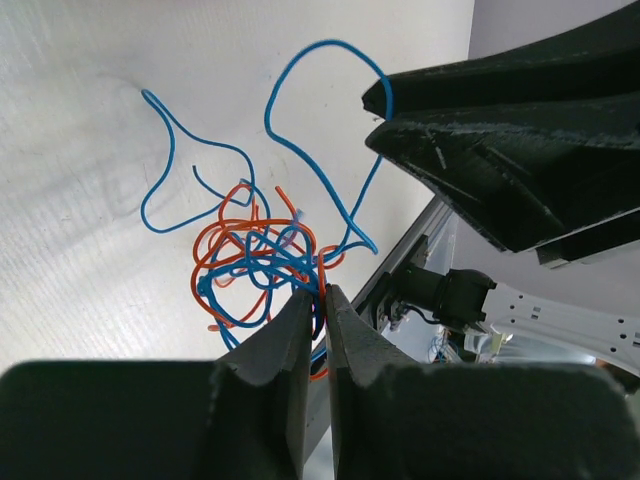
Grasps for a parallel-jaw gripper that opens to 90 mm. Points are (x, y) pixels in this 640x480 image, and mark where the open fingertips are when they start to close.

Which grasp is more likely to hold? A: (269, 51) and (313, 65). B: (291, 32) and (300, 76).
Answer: B

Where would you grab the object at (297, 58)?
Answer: [[294, 34], [302, 71]]

